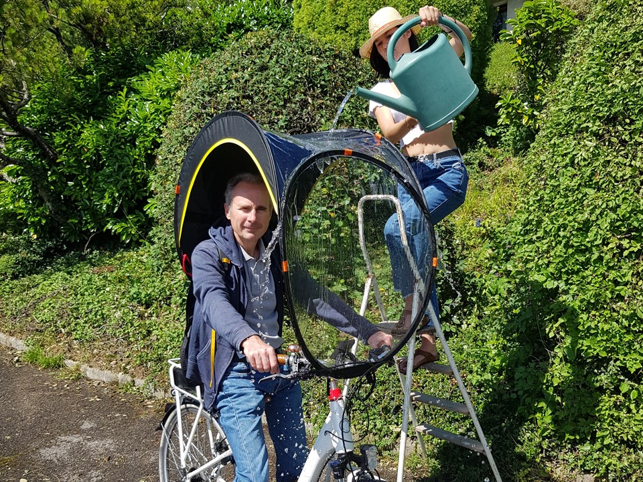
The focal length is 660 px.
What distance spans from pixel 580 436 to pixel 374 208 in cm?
173

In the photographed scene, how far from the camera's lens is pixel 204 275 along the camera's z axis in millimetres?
2861

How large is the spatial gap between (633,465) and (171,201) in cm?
451

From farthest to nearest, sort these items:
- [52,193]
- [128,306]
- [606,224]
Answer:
[52,193]
[128,306]
[606,224]

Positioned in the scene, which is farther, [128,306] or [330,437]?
[128,306]

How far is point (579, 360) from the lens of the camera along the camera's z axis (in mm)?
3557

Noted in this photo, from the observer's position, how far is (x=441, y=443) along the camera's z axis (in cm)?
399

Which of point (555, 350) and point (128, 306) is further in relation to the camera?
point (128, 306)

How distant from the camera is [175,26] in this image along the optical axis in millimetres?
10133

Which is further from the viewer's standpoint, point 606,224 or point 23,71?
point 23,71

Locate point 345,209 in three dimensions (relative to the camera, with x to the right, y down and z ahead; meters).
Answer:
(0.12, -0.16, 3.29)

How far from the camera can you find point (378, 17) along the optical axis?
10.9 feet

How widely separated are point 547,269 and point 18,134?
7.01 m

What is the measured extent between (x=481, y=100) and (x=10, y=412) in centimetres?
671

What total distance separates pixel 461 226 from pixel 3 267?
5588 millimetres

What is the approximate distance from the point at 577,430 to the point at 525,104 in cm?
426

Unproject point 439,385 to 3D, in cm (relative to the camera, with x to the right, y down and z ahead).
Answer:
(78, 96, 436)

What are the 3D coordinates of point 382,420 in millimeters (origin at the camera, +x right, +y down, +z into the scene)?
(404, 1187, 4324)

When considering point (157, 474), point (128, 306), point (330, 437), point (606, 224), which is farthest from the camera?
point (128, 306)

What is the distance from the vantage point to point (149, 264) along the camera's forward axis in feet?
23.2

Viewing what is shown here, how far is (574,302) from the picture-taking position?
11.3ft

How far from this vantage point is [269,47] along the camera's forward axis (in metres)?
6.14

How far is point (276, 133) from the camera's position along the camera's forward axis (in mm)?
2795
